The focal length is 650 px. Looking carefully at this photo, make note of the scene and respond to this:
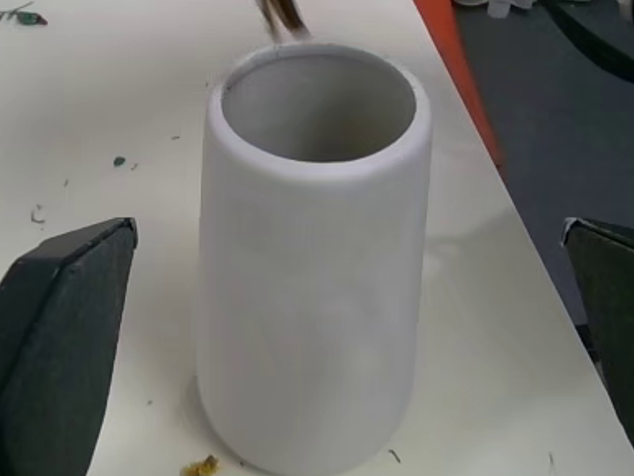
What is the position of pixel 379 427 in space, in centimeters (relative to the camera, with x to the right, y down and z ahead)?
(2.2, 6.6, 23.3)

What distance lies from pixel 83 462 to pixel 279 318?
0.345ft

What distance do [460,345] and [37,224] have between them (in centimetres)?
20.4

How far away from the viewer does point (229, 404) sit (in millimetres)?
216

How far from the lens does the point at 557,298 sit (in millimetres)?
285

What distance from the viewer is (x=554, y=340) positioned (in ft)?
0.892

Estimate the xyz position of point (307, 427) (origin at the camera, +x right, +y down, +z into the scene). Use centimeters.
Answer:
(-0.4, 6.2, 21.8)

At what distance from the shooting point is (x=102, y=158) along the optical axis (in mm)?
338

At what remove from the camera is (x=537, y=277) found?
0.293 meters

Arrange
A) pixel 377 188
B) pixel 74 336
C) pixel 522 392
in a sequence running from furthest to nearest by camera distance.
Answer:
pixel 522 392 > pixel 377 188 > pixel 74 336

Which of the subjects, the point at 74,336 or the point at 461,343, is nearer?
the point at 74,336

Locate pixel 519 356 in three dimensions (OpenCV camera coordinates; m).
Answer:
(0.081, 0.047, 0.267)

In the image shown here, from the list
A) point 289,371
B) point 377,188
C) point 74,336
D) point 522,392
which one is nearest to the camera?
point 74,336

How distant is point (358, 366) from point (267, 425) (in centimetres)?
3.7

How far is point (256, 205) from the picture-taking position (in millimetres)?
159

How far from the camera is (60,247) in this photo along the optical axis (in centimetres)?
8.3

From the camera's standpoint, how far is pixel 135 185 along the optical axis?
325 mm

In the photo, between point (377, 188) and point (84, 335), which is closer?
point (84, 335)

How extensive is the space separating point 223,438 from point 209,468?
0.042 ft

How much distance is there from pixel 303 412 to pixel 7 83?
292 millimetres

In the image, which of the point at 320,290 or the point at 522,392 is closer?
the point at 320,290

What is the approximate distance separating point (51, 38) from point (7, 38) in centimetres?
3.1

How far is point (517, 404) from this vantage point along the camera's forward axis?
0.254m
